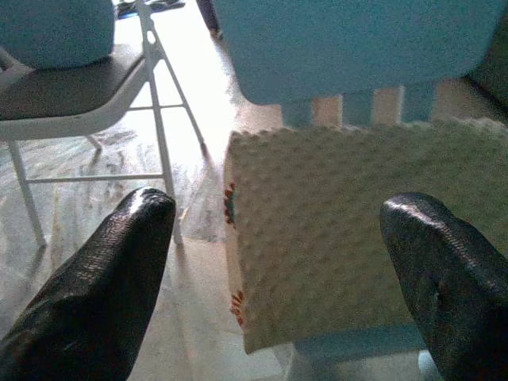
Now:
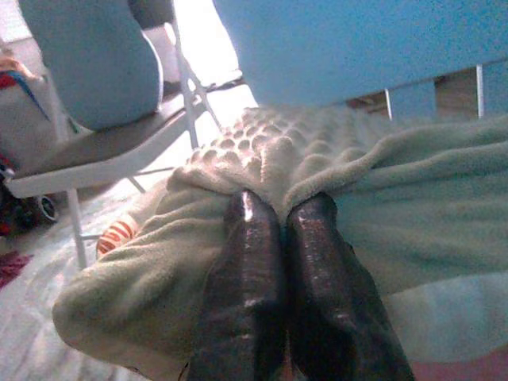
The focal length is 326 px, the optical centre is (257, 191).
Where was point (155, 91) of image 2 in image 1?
[110, 36]
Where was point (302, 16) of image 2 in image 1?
[290, 33]
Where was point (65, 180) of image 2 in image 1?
[27, 132]
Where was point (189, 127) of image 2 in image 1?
[149, 77]
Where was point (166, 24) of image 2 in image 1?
out of view
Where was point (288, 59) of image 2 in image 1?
[275, 64]
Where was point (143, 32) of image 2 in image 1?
out of view
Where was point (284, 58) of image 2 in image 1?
[272, 63]
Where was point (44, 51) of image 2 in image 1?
out of view
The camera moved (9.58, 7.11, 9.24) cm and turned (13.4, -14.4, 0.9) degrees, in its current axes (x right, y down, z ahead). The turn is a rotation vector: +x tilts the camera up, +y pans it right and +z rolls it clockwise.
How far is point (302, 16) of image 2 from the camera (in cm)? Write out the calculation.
In image 1: (290, 33)
Lens distortion: small
With the camera's turn undone = (290, 33) rotated by (-13.4, 14.4, -0.9) degrees = (369, 112)
Shift in y = 112 - 16 = 96 px
Pixels from centre = 112 - 191 = -79 px
Depth = (focal length · move down - pixels from centre · move ahead) / shift = (326 · 7.11 - (-79) · 9.24) / 96 = (2317.86 - (-729.96)) / 96 = 3047.82 / 96 = 31.7 cm
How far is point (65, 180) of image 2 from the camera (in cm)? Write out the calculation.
In image 1: (27, 132)
Lens distortion: small
With the camera's turn undone = (27, 132) rotated by (-13.4, 14.4, -0.9) degrees = (135, 214)
Shift in x = 135 - 65 = 70 px
Pixels from centre = 135 - 257 = -122 px
Depth = (focal length · move right - pixels from centre · move ahead) / shift = (326 · 9.58 - (-122) · 9.24) / 70 = (3123.08 - (-1127.28)) / 70 = 4250.36 / 70 = 60.7 cm
